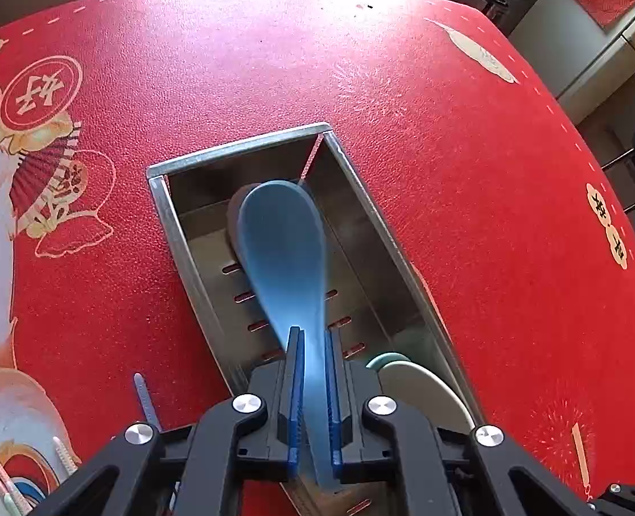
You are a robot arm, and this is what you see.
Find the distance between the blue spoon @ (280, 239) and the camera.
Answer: The depth is 15.1 centimeters.
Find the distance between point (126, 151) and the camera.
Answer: The depth is 18.2 centimeters.
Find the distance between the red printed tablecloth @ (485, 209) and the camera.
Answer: The depth is 25.0 centimeters.
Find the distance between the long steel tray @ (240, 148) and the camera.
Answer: The depth is 15.8 centimeters.
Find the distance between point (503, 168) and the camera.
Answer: The depth is 27.8 centimeters.
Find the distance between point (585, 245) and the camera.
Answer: The depth is 28.5 centimeters.
